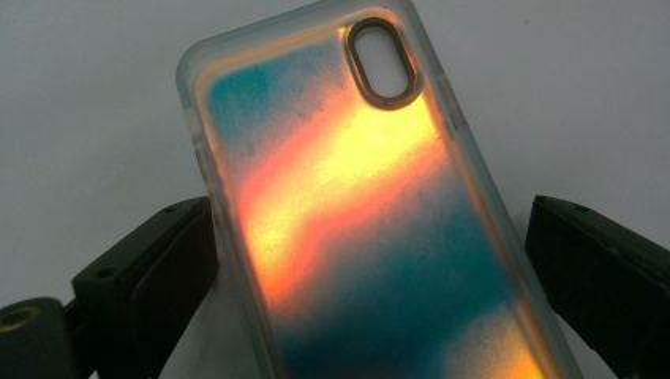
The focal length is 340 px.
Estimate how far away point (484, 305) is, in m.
0.09
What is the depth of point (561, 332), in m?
0.08
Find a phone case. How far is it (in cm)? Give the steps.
Position in the image: (375, 256)
Edges: (234, 264), (487, 174)
Apparent size = √((487 − 234)² + (264 − 174)²) = 269 px
Real size ≈ 7.6 cm
Depth = focal length × real size / apparent size = 340 × 7.6 / 269 = 9.6 cm
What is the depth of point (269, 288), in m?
0.09
